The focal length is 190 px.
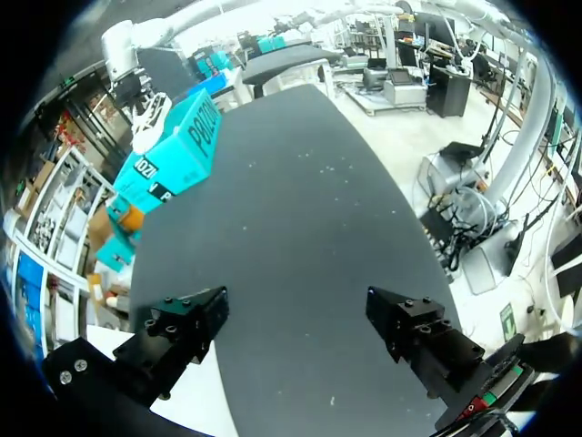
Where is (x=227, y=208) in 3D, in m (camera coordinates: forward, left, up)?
(0.385, 0.144, 0.031)

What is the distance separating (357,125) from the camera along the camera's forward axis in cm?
155.1

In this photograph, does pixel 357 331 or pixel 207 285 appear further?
pixel 207 285

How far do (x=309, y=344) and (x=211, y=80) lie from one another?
163.9cm

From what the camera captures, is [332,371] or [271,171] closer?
[332,371]

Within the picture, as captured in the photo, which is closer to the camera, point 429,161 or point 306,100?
point 306,100

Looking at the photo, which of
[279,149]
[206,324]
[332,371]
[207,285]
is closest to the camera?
[206,324]

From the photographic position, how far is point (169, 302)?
68 mm

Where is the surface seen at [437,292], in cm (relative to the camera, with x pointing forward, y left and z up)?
(20.9, -20.3, -9.9)

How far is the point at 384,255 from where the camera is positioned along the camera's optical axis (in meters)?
0.260

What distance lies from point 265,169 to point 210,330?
377mm

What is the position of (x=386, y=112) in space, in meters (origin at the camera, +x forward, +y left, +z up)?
(1.577, -0.926, 1.142)

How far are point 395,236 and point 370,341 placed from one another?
0.160m

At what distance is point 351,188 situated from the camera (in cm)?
33.0

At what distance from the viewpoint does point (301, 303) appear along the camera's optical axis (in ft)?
0.843

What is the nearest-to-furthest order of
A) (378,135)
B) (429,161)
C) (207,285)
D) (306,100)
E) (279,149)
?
1. (207,285)
2. (279,149)
3. (306,100)
4. (429,161)
5. (378,135)

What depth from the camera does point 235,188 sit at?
1.339 feet

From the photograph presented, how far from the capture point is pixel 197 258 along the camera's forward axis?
34.4cm

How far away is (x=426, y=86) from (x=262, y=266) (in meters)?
2.304

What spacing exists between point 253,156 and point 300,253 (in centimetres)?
28.8

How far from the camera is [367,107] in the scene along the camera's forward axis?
1.558 metres

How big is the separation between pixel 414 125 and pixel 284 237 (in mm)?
1842

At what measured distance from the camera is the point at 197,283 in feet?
1.036
